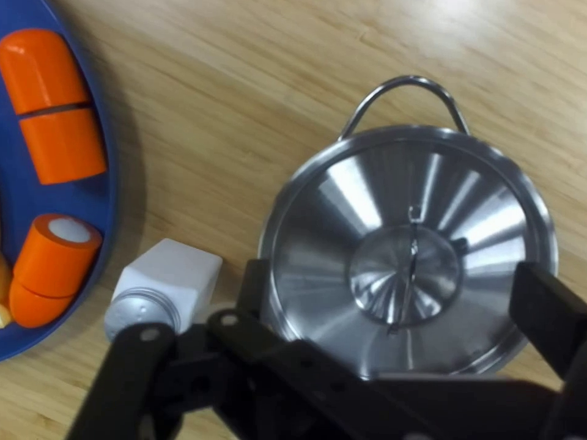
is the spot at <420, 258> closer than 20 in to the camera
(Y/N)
Y
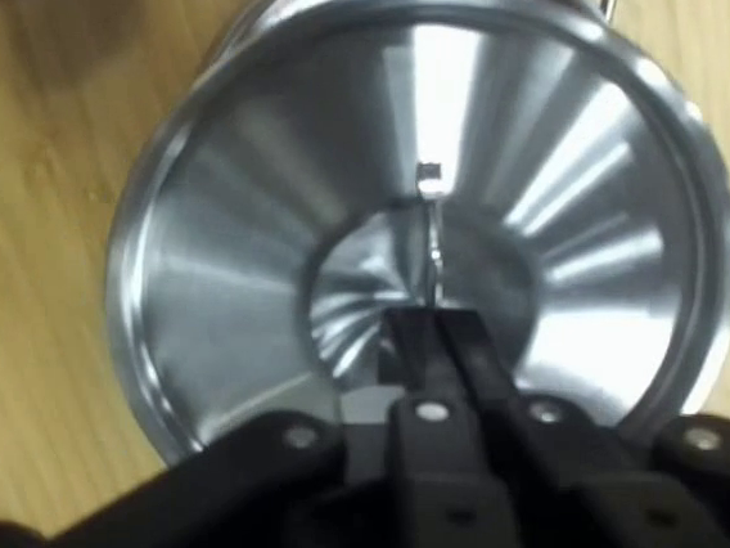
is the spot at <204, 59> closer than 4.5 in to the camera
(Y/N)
N
